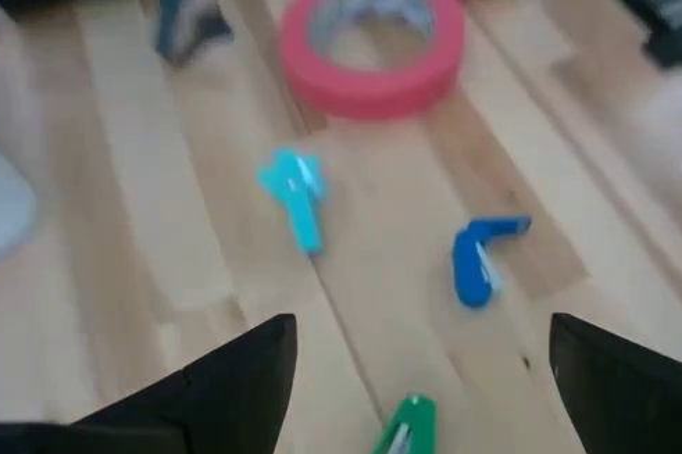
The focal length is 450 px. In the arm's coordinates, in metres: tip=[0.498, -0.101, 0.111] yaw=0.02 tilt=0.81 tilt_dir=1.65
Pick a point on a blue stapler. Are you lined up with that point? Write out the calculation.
Blue stapler: pixel (475, 278)
Going straight down, the gripper lands at: (421, 400)
Gap right in the picture ~ 0.028 m
Gap up in the picture ~ 0.057 m
Picture right, in the arm's axes = (cos(yaw), sin(yaw)) = (cos(0.02), sin(0.02)) = (1.000, 0.020)
Picture up, in the arm's axes = (-sin(yaw), cos(yaw)) = (-0.020, 1.000)
Move = gap right * picture right + gap up * picture up = 0.028 * (1.000, 0.020) + 0.057 * (-0.020, 1.000) = (0.027, 0.058) m
Goal = tip + move = (0.498, -0.101) + (0.027, 0.058) = (0.525, -0.043) m
Length of the move = sqrt(0.027**2 + 0.058**2) = 0.064 m
Lined up (within 0.02 m)? 0.064 >= 0.02, so no
